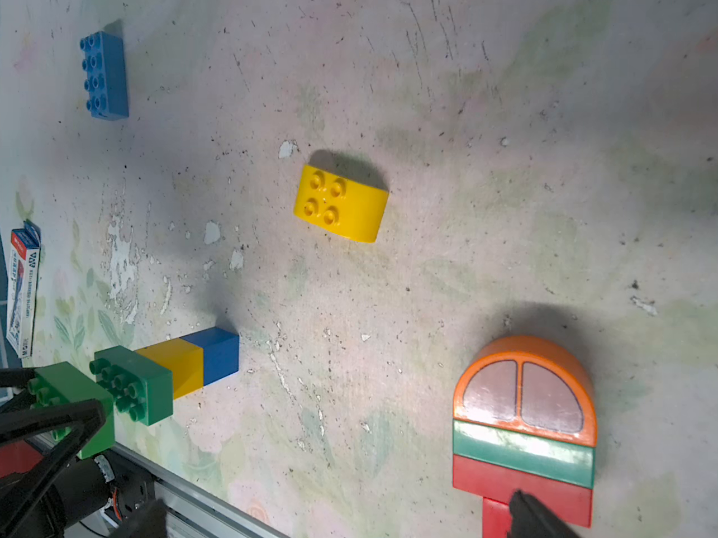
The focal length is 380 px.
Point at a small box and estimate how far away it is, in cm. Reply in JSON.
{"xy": [23, 294], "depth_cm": 56.5}
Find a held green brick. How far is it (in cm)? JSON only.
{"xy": [71, 383], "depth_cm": 22.7}
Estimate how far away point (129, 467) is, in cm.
45.4
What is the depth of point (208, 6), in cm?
29.3
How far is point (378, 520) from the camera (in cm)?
27.5
